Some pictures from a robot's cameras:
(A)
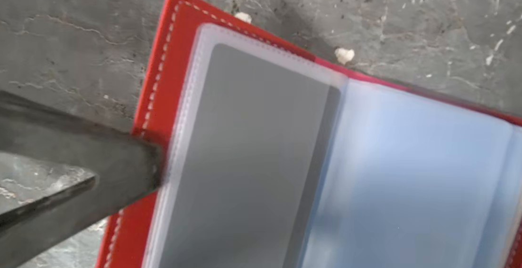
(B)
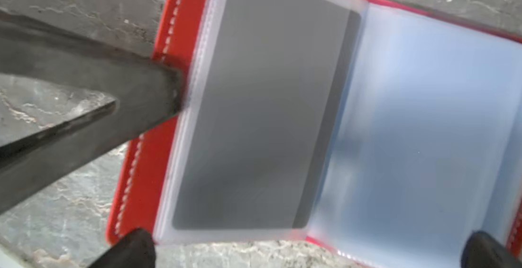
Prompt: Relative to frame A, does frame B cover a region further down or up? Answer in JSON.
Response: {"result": "down"}

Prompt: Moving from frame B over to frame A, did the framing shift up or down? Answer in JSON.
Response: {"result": "up"}

